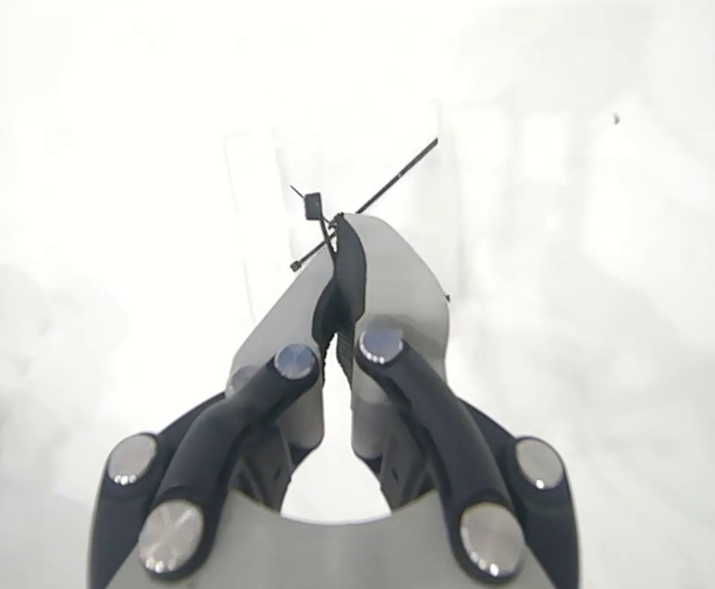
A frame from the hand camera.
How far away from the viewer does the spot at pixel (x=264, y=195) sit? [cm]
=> About 21.4 cm.
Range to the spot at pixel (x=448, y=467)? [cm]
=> About 6.8 cm.
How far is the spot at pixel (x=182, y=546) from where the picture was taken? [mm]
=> About 66 mm.
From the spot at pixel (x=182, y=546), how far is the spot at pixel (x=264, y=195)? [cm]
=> About 17.5 cm.
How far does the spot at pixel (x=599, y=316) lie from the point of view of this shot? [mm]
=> About 185 mm.
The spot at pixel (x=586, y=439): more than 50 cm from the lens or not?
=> No.
